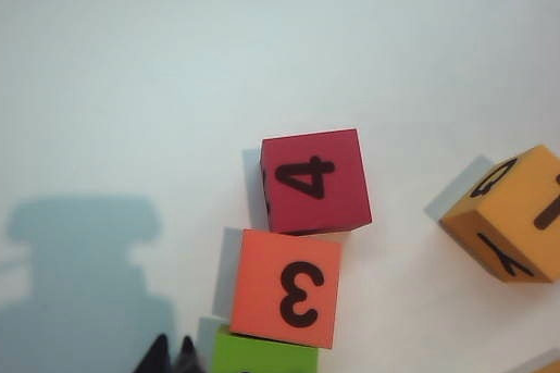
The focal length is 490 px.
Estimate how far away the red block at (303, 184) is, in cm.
25.0
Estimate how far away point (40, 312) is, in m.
0.297
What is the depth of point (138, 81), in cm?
32.8
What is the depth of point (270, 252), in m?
0.248
